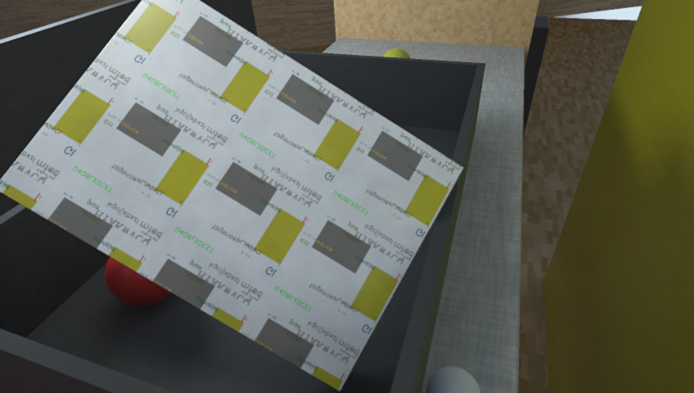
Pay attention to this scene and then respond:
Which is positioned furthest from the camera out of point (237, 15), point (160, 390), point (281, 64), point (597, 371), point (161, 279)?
point (237, 15)

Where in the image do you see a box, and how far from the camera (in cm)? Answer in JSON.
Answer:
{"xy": [237, 182], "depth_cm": 32.7}

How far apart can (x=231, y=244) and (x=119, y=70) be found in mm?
164

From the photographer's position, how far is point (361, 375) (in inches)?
14.40

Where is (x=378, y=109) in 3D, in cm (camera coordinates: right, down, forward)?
(5.6, -15.6, 73.5)

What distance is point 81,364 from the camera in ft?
0.84

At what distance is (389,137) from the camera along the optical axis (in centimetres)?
35.0

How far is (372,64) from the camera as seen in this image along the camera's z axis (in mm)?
689

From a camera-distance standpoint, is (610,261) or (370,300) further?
(610,261)

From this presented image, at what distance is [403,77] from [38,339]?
0.60 meters

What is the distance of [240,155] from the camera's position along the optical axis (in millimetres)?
330

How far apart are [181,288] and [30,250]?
20.9 centimetres

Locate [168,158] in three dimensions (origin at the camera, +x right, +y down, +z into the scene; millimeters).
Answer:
(-140, -30, 322)

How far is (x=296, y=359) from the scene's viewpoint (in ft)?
1.04

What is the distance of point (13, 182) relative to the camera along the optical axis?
30.5 cm

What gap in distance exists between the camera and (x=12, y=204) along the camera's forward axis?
0.69 metres

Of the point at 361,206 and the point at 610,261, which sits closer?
the point at 361,206

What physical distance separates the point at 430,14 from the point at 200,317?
0.96 m
